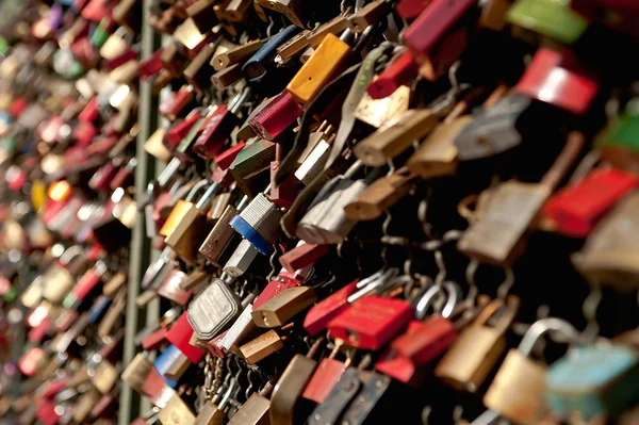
Input: Guess how far the padlock located at (514, 211) is from the lens. Round it.
Output: approx. 20 inches
Input: Compare the silver padlock located at (331, 210) with the red padlock located at (558, 81): which one is closer to the camera?
Output: the red padlock
Input: what is distance of the padlock shackle located at (544, 329) to the camera
Round it.
Output: approx. 20 inches
Input: Judge whether the brass padlock located at (477, 348) lies more than 27 inches away from the camera. Return a boolean.
Output: false
Input: distance from camera to the spot at pixel (576, 68)? Round it.
Output: approx. 20 inches
Input: What's the depth to the spot at pixel (465, 180)? Round it.
Output: approx. 24 inches
